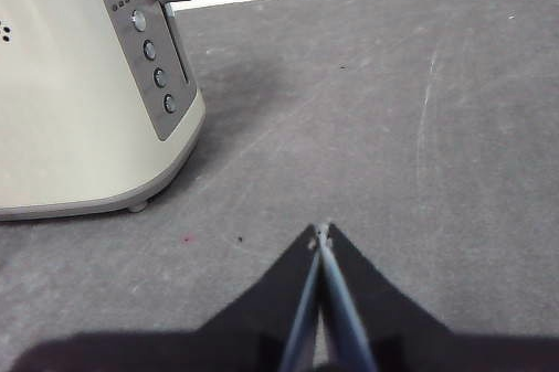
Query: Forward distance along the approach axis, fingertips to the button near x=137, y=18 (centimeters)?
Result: About 23.5 cm.
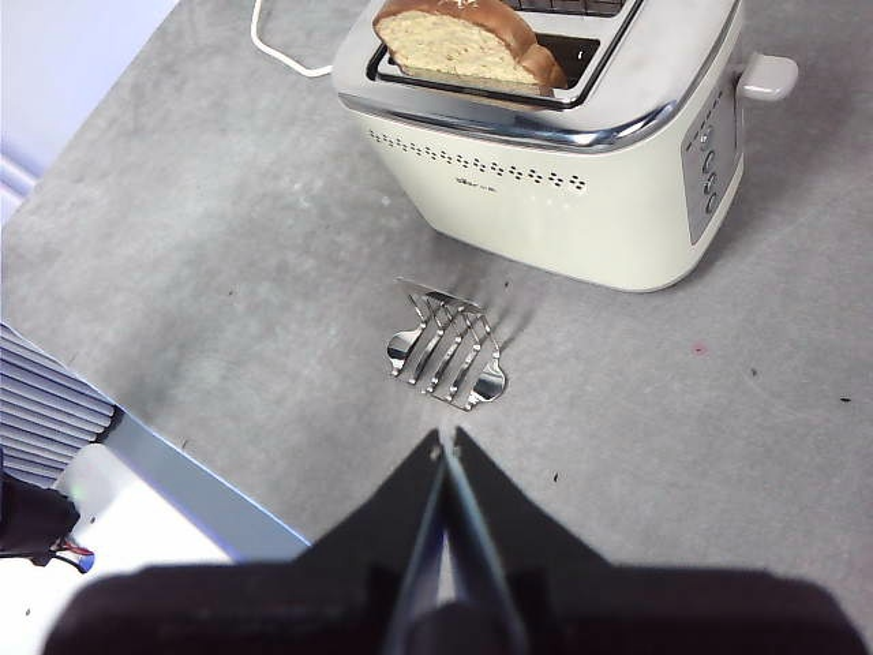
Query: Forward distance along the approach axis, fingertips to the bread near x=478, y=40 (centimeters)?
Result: About 26.4 cm.
